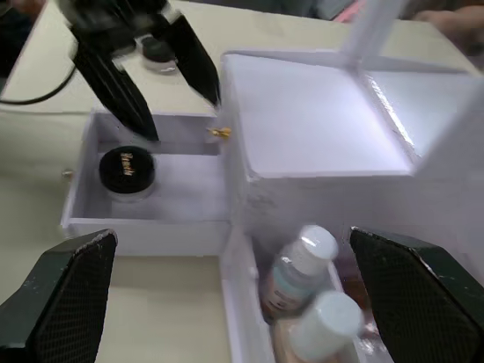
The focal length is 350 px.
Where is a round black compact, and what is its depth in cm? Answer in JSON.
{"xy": [128, 166], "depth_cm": 32.3}
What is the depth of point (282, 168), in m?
0.226
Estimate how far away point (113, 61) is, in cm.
22.9
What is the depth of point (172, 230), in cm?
27.6
